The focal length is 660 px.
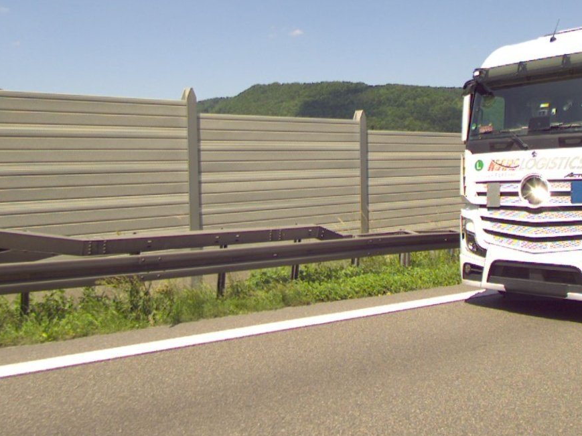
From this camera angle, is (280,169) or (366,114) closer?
(280,169)

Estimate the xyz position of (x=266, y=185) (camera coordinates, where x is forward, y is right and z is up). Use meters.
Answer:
(11.57, -0.44, 0.55)

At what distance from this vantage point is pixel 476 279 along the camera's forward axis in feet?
29.9

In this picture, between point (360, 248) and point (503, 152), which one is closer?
point (503, 152)

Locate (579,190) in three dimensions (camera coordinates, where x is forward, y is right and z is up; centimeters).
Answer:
(787, 339, 31)

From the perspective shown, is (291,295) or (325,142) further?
(325,142)

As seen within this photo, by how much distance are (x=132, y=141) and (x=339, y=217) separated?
14.1 feet

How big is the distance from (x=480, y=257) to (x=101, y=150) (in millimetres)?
5502

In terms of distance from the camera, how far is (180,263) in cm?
822

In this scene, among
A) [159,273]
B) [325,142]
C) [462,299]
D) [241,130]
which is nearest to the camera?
[159,273]

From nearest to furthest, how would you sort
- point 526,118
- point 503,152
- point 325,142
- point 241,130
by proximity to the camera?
point 503,152
point 526,118
point 241,130
point 325,142

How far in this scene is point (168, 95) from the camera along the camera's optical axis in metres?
10.2

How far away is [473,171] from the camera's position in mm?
9072

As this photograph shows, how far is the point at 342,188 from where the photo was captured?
1279 centimetres

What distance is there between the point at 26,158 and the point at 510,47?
674 cm

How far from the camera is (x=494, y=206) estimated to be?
8.85 m

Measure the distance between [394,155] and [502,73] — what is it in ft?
16.0

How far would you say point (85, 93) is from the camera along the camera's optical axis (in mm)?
9332

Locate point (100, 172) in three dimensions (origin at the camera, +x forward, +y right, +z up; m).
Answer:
(9.52, -2.75, 0.64)

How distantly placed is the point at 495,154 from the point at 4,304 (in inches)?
249

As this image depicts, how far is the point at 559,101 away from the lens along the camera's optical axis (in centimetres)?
1021

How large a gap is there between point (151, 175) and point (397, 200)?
577 cm

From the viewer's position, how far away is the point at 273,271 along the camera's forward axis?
1008 cm
